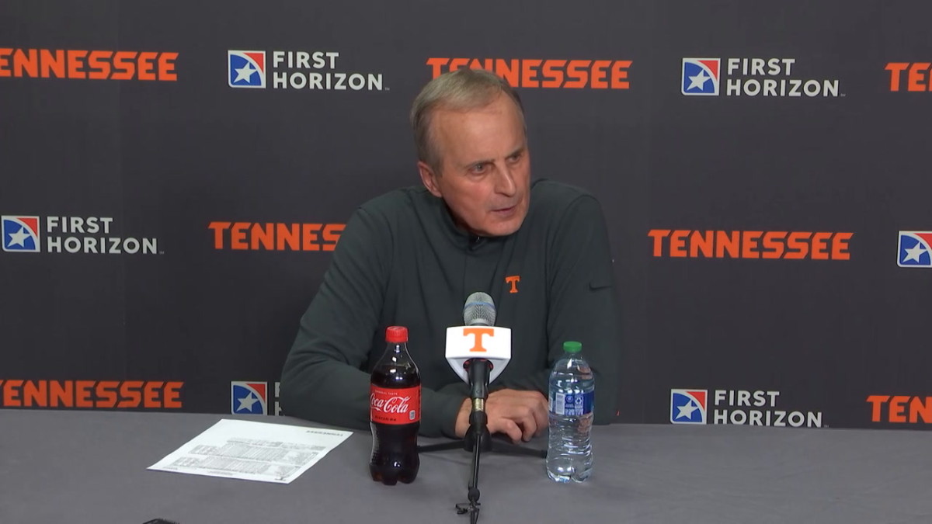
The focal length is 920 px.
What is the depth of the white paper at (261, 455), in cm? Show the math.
Edges: (147, 468), (351, 432)
Actual size across the view ~ 33.8 cm
Size in the image = sqrt((351 - 147)**2 + (468 - 432)**2) = 207 px
Distance from the camera = focal length * actual size / size in the image = 920 * 33.8 / 207 = 150.2 cm
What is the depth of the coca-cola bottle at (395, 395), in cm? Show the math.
Edges: (395, 326), (395, 484)
Actual size across the view ~ 23.8 cm
Size in the image = 484 - 326 = 158 px
Distance from the camera = focal length * actual size / size in the image = 920 * 23.8 / 158 = 138.6 cm
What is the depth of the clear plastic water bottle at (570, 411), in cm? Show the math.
Edges: (572, 341), (567, 482)
Actual size across the view ~ 22.3 cm
Size in the image = sqrt((572 - 567)**2 + (482 - 341)**2) = 141 px
Distance from the camera = focal length * actual size / size in the image = 920 * 22.3 / 141 = 145.5 cm
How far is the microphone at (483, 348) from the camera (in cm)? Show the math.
Edges: (477, 291), (477, 399)
Actual size across the view ~ 15.4 cm
Size in the image = 399 - 291 = 108 px
Distance from the camera = focal length * actual size / size in the image = 920 * 15.4 / 108 = 131.2 cm
